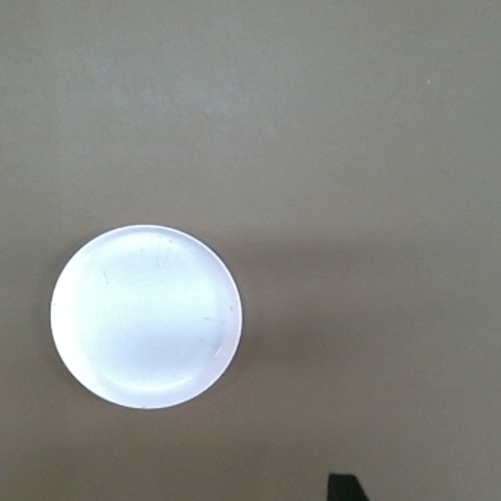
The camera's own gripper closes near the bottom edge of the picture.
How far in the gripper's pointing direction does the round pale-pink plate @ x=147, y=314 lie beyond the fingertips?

39.6cm

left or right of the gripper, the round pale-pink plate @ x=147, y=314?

Left

